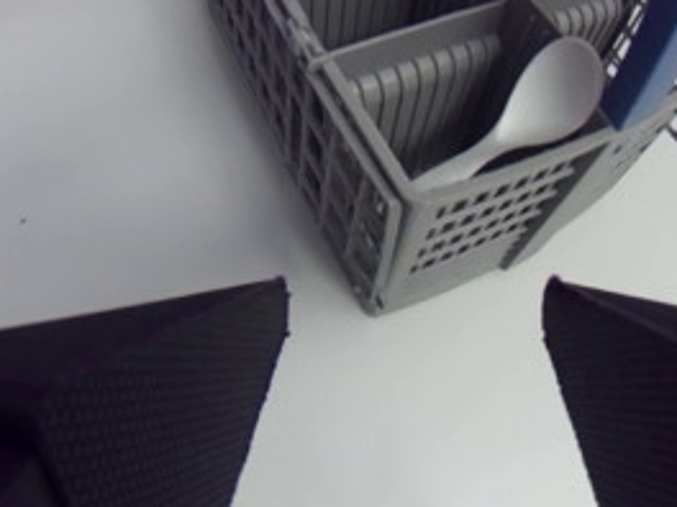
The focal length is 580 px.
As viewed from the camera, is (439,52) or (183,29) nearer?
(439,52)

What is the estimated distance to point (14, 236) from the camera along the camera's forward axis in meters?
0.25

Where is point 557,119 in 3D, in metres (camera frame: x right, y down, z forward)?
(0.067, -0.040, 0.167)

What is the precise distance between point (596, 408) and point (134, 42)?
29.9cm

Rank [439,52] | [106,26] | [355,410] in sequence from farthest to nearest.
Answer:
[106,26] → [355,410] → [439,52]

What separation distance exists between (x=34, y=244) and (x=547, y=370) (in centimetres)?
24.0

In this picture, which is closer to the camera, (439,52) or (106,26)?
(439,52)

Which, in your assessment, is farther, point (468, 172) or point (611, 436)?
point (468, 172)

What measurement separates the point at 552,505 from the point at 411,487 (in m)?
0.06

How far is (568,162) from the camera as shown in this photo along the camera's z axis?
0.16 metres

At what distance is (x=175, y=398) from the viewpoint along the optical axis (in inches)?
2.90

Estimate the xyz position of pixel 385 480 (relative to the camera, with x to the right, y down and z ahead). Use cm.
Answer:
(1.6, 9.2, 22.2)

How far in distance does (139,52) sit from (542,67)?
226 millimetres

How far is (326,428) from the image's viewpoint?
230 millimetres

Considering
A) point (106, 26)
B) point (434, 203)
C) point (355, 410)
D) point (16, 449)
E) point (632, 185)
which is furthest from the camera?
point (106, 26)

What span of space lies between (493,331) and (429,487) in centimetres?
7.4

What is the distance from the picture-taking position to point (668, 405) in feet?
0.22

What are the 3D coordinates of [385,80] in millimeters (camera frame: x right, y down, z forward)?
(15, -56, 182)

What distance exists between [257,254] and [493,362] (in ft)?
0.37

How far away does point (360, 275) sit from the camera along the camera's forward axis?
213mm

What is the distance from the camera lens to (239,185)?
269mm

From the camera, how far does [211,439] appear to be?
8.7cm

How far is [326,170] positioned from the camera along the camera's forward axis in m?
0.18
